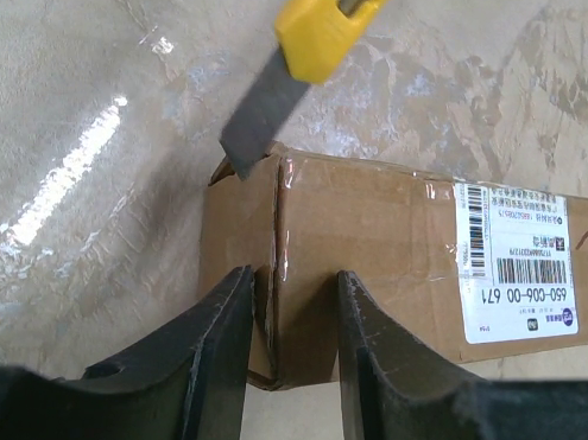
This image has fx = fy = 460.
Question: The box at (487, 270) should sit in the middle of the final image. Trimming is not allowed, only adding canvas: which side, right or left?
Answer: right

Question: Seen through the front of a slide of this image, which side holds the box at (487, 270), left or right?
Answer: right

